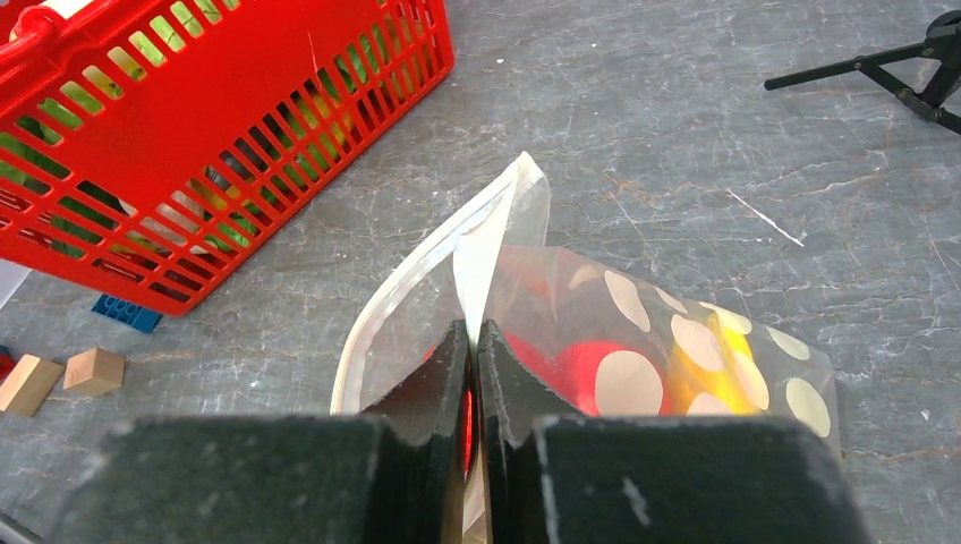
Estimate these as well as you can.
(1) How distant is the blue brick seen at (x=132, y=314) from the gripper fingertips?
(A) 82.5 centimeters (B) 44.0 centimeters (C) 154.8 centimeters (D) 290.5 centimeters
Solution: (B)
